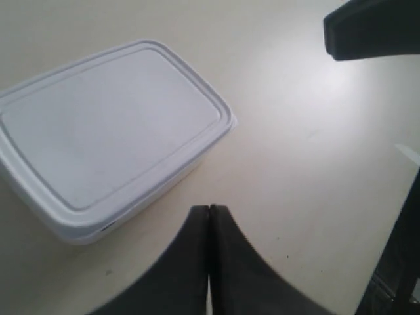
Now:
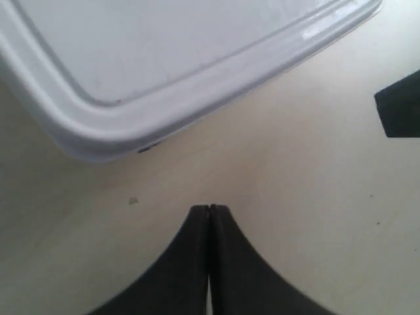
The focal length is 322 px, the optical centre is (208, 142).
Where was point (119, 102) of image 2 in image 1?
[88, 206]
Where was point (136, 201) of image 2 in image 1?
[111, 272]
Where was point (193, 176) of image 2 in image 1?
[147, 249]
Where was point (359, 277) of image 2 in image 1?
hidden
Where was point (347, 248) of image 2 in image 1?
hidden
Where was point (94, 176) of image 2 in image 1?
[81, 261]
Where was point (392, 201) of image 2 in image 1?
[294, 238]
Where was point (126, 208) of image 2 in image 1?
[105, 278]
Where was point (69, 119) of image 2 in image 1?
[64, 219]
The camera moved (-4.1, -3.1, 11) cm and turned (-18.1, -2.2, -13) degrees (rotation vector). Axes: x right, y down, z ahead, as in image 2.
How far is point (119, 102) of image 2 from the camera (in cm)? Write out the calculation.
Same point in image 1: (88, 206)
Lens distortion: small
Corrected for the turn = (88, 206) rotated by (18.1, 2.2, 13) degrees = (102, 77)
Disparity in y = 77 − 102 = -25 px
Pixels from centre = 77 − 142 = -65 px
Depth = (focal length × move down − pixels from centre × move ahead) ÷ disparity = (322 × (-3.1) − (-65) × 11) ÷ (-25) = (-998.2 − (-715)) ÷ (-25) = -283.2 ÷ (-25) = 11.3 cm
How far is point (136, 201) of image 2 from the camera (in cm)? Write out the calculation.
Same point in image 1: (111, 272)
Lens distortion: small
Corrected for the turn = (111, 272) rotated by (18.1, 2.2, 13) degrees = (116, 142)
Disparity in y = 142 − 201 = -59 px
Pixels from centre = 142 − 142 = 0 px
Depth = (focal length × move down − pixels from centre × move ahead) ÷ disparity = (322 × (-3.1) − 0 × 11) ÷ (-59) = (-998.2 − 0) ÷ (-59) = -998.2 ÷ (-59) = 16.9 cm
